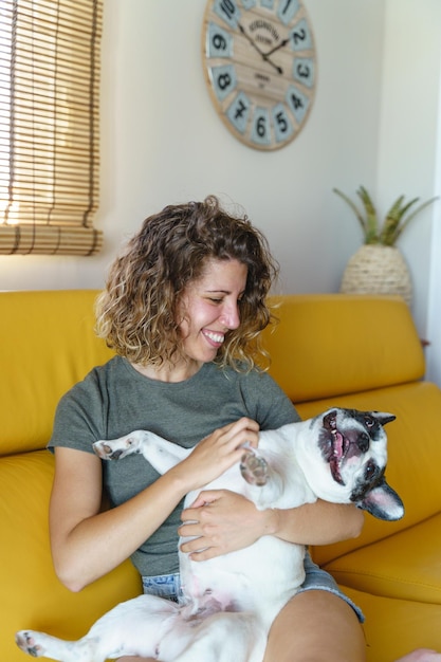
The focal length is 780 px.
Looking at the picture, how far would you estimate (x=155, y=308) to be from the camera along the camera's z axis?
150 centimetres

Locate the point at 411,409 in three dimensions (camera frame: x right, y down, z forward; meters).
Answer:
(0.62, 0.26, 2.54)

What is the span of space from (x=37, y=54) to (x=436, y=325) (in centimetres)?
218

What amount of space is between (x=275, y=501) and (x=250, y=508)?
0.15 feet

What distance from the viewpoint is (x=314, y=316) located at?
2389 mm

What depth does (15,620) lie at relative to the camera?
1360 millimetres

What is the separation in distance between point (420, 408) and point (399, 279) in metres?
0.85

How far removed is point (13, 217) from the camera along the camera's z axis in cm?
205

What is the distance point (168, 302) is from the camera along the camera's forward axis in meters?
1.50

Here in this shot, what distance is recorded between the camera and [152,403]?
1.53m

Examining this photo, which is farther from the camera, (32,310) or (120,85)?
(120,85)

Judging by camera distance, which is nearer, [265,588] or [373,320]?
[265,588]

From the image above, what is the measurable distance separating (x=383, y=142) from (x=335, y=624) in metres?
2.75

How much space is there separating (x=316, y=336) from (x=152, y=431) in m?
0.98

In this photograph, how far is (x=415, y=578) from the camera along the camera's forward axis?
1.89m

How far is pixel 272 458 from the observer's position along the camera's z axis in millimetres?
1344

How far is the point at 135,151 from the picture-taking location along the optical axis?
2461 mm

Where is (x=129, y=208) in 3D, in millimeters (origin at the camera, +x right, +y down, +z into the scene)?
(-284, -382, 2449)

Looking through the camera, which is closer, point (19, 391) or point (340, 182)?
point (19, 391)

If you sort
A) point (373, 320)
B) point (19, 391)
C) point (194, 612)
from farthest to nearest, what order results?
point (373, 320), point (19, 391), point (194, 612)

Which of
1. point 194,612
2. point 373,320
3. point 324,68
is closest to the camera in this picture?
point 194,612

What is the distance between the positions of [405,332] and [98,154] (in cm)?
123

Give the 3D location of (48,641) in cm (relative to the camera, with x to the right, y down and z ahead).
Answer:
(-28, 51, 128)
